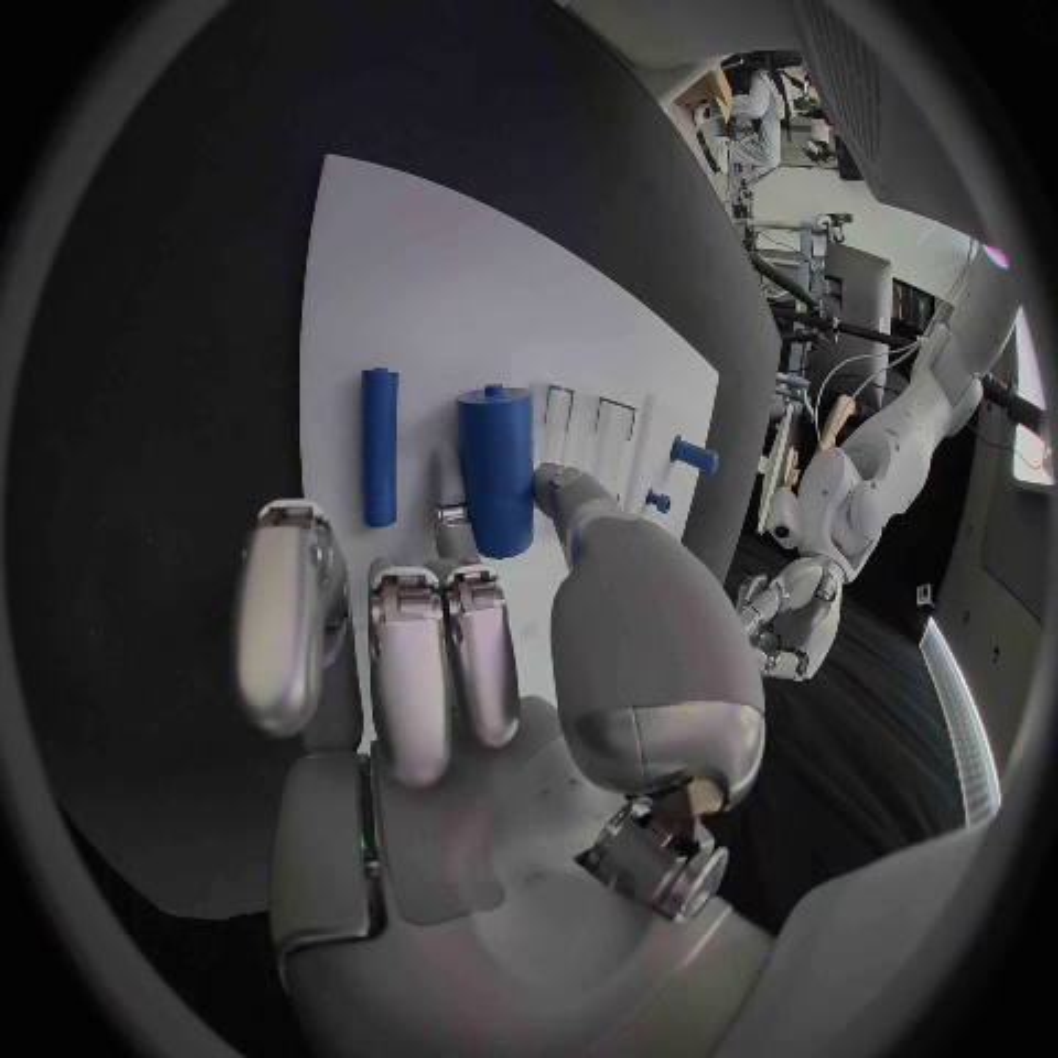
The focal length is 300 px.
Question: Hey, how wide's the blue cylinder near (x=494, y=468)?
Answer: 3.1cm

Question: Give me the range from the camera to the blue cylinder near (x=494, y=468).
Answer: 12.0cm

